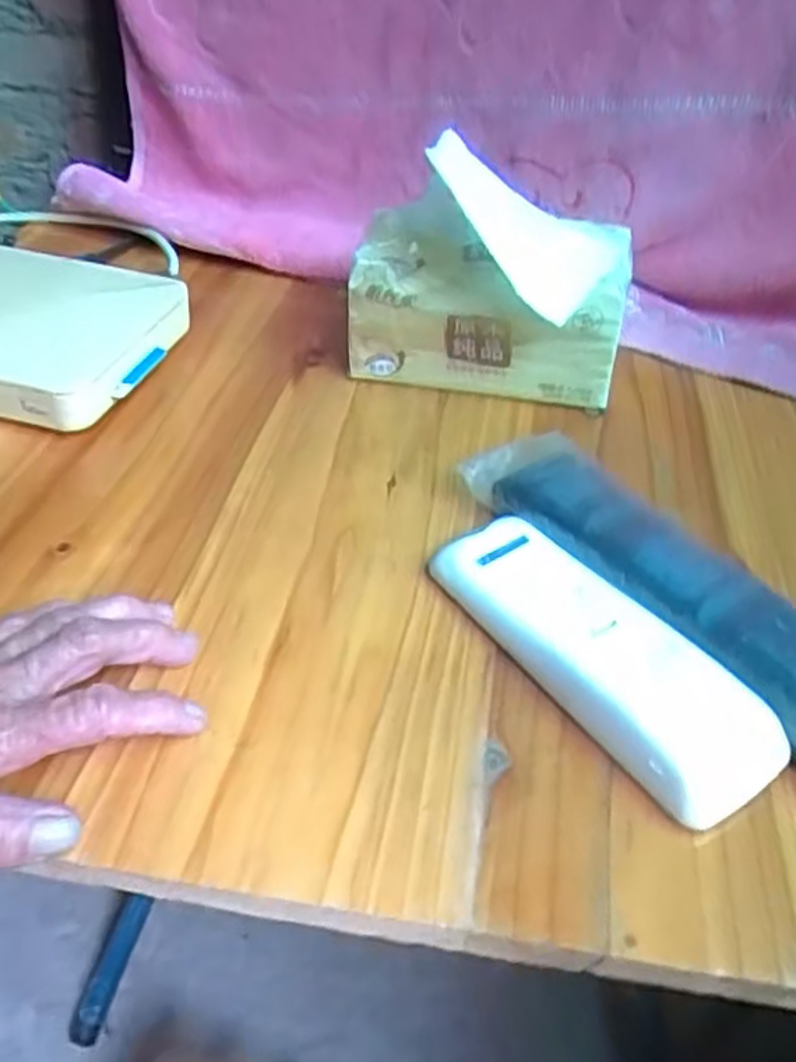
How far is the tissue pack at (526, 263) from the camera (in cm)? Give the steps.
Endpoints: (348, 277), (631, 277)
Physical size ≈ 15.6 cm
Size in the image = 631 - 348 = 283 px
Focal length ≈ 830 px
Depth = focal length × physical size / size in the image = 830 × 15.6 / 283 = 45.8 cm
